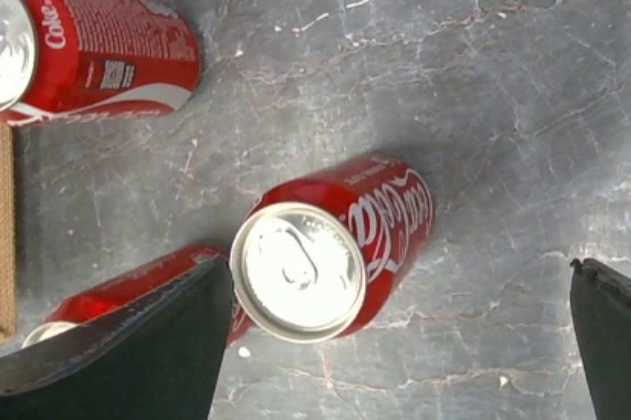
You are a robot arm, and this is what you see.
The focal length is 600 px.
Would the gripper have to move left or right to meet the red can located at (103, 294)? left
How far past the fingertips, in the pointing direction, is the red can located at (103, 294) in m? 0.06m
